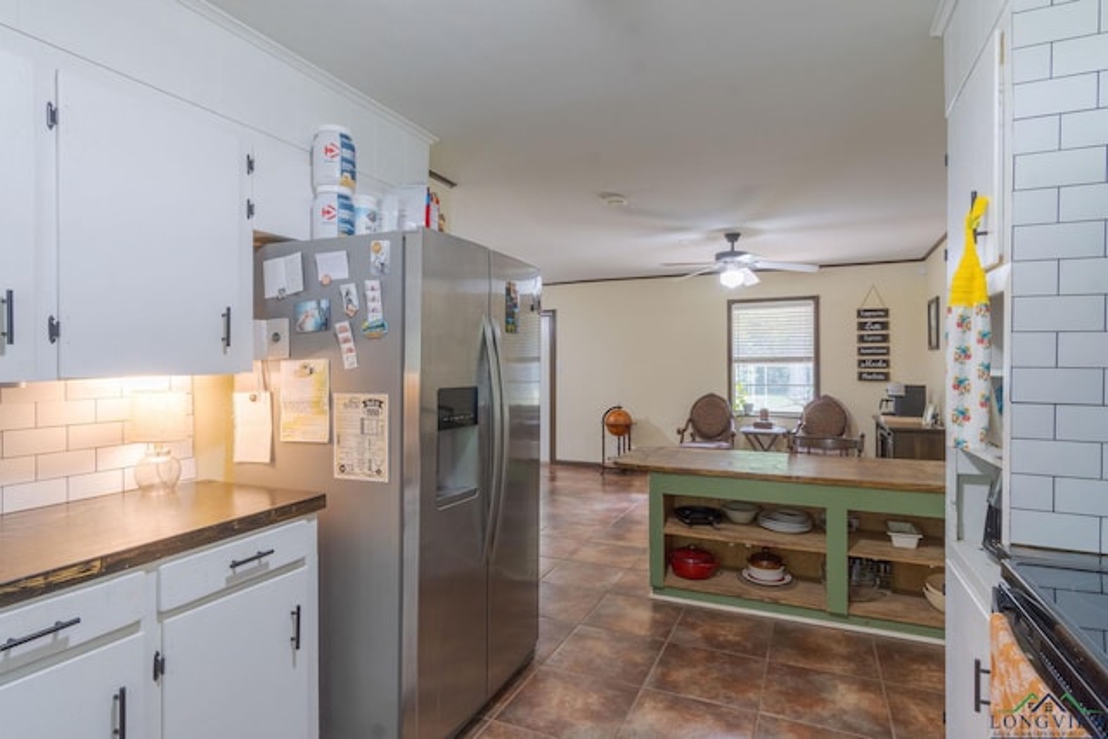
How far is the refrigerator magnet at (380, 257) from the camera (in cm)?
183.3
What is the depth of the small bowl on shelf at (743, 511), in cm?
329.5
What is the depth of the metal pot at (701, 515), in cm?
333.0
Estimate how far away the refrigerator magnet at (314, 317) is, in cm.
191.7
